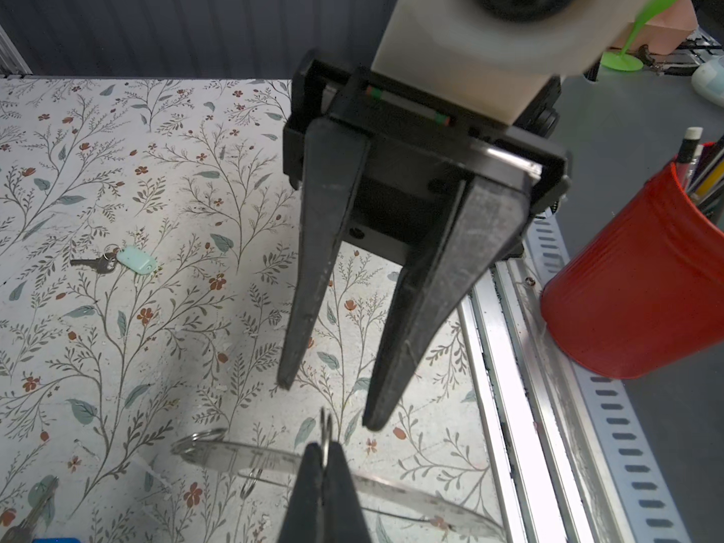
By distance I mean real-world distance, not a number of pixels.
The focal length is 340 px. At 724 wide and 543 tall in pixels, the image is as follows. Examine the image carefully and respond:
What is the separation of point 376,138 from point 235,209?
1.078 feet

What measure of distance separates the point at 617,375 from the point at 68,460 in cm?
47.1

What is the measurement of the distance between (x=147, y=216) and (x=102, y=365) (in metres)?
0.172

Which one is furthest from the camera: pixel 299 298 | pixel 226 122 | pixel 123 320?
pixel 226 122

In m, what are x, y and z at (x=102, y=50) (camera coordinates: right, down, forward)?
(-0.469, -0.374, 0.555)

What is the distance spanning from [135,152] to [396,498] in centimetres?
49.4

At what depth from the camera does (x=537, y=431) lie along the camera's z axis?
313 millimetres

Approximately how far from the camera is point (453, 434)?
11.67 inches

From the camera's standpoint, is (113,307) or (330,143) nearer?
(330,143)

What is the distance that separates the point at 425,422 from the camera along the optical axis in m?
0.298

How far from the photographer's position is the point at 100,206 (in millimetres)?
382

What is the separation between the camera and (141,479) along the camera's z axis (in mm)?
249

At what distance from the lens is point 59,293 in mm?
319

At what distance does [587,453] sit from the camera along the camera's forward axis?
0.301m

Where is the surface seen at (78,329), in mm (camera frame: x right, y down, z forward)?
(-279, 54, 303)

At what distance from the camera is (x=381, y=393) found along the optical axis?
0.104m

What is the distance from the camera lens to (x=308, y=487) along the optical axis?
7.5cm

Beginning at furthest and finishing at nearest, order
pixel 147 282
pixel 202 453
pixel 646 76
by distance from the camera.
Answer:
1. pixel 646 76
2. pixel 147 282
3. pixel 202 453

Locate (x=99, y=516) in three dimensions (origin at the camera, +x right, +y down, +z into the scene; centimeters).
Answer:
(-19.8, 17.2, 23.3)

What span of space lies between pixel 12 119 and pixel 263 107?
1.248 feet

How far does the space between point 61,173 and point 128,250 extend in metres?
0.179

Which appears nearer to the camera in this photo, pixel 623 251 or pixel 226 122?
pixel 623 251

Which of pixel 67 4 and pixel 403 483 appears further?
pixel 67 4
